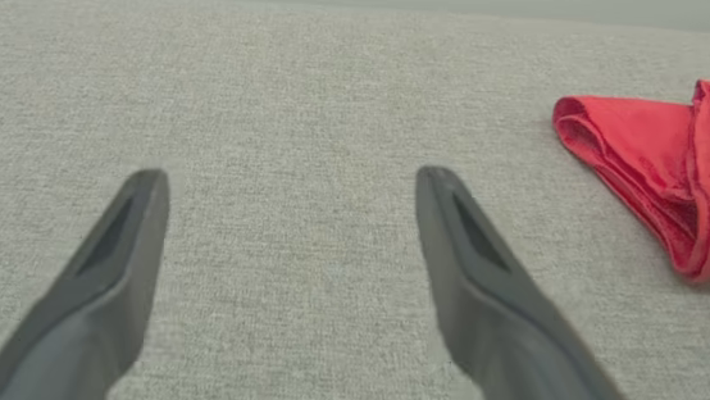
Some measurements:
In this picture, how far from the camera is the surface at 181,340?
202 mm, roughly.

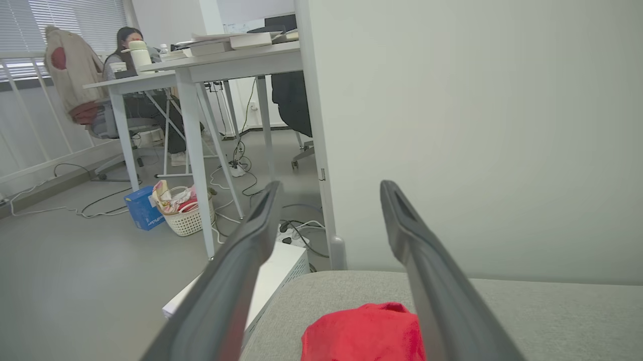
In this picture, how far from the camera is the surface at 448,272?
64 mm, roughly.

